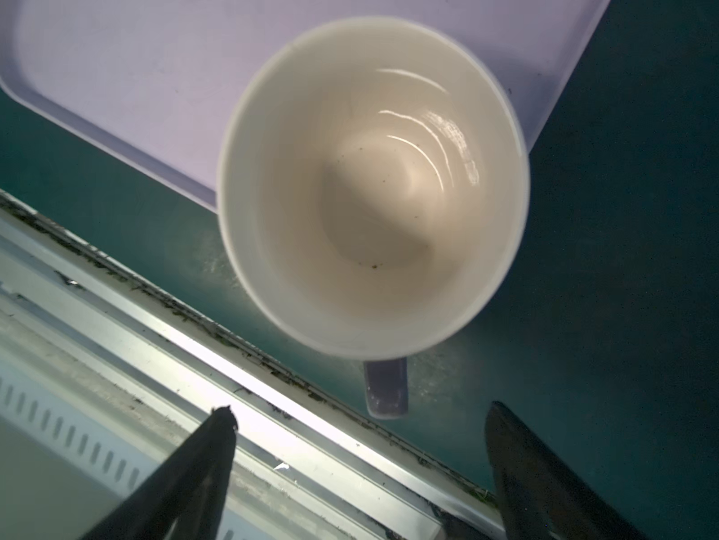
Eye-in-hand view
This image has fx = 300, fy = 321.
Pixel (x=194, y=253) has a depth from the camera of 7.4 in.
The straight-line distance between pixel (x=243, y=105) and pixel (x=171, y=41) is 5.5 in.
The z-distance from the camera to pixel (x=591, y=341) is 6.6 in.
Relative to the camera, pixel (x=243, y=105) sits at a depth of 3.3 in.
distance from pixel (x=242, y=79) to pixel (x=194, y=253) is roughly 4.0 in
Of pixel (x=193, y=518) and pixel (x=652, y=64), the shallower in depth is pixel (x=193, y=518).
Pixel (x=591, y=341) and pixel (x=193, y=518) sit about 7.5 in from each other.
